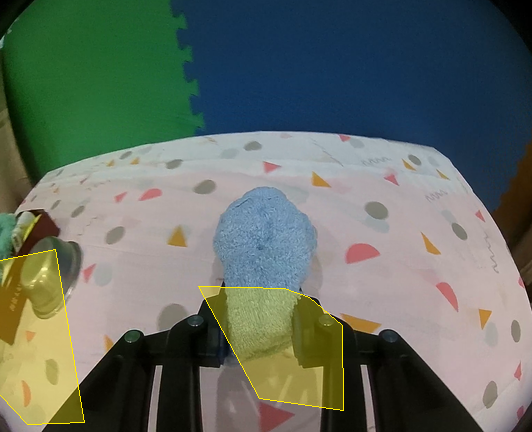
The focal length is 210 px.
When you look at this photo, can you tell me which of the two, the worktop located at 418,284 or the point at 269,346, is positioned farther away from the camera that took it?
The worktop located at 418,284.
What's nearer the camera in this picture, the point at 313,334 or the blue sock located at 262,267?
The point at 313,334.
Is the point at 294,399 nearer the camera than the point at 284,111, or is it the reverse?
The point at 294,399.
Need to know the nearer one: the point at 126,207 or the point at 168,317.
The point at 168,317.
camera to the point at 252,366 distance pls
129 millimetres.
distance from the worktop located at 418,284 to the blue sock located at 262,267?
173 millimetres.
